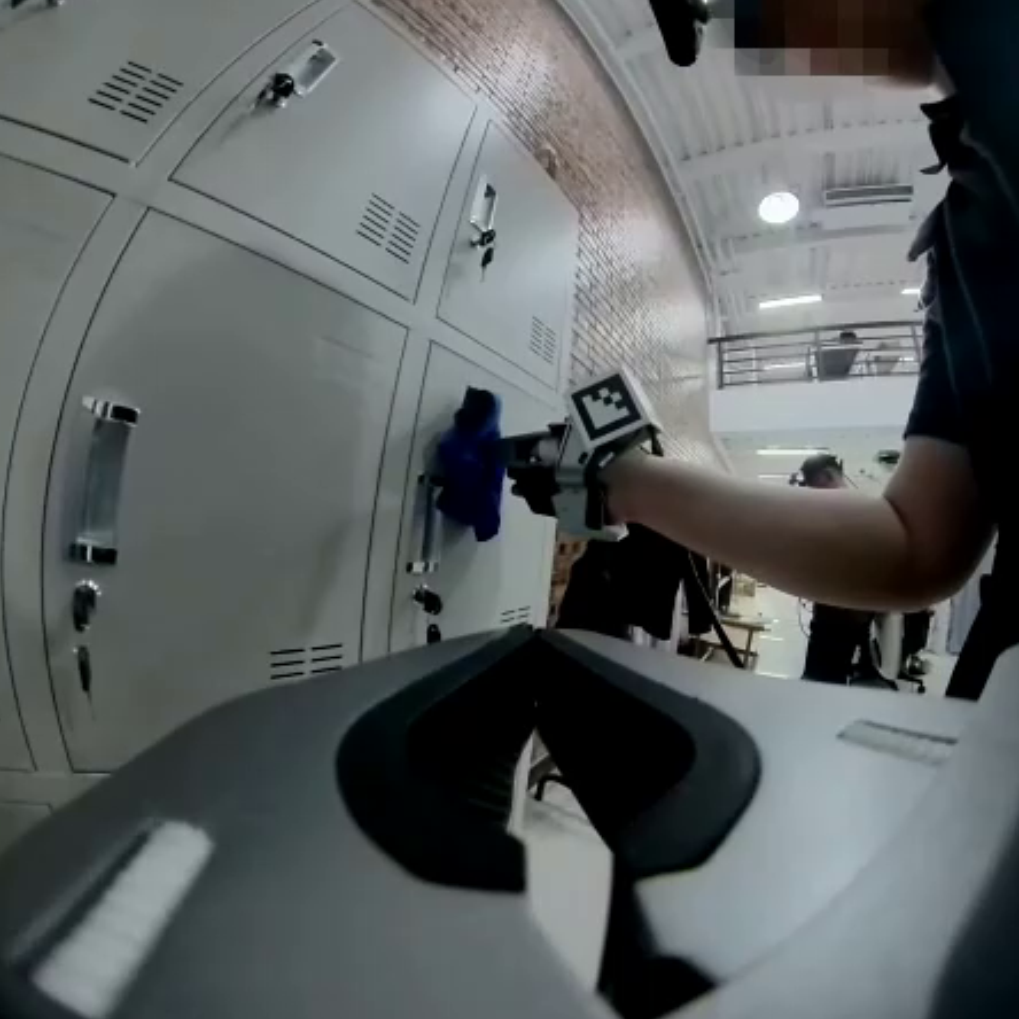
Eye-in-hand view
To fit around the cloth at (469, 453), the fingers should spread 0.072 m.
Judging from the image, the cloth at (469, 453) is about 0.152 m long.
